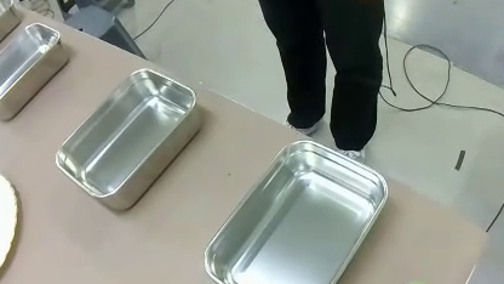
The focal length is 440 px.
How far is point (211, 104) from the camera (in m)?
0.60
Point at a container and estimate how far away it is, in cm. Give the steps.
Pixel: (287, 243)
Edges: (248, 194), (348, 263)
Span in the image = sqrt((348 - 248)^2 + (263 - 194)^2) = 121 px
Real span: about 13.1 cm
Depth = focal length * real span / span in the image = 440 * 13.1 / 121 = 47.6 cm
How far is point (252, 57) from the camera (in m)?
1.92
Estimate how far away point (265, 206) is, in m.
0.49
